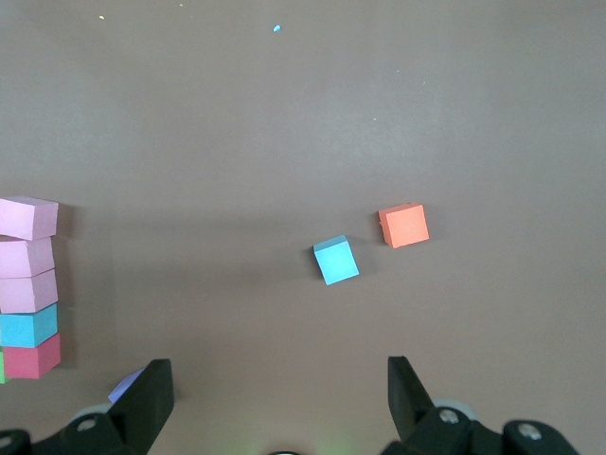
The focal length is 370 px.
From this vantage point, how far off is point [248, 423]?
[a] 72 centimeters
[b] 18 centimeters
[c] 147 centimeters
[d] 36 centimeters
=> a
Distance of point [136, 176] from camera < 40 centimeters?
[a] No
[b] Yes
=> a
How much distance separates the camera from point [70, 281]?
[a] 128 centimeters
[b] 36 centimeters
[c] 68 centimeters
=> c
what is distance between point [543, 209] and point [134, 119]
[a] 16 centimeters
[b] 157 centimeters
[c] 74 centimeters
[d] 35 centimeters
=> c
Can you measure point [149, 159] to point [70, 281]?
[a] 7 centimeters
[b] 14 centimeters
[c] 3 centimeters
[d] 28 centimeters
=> d
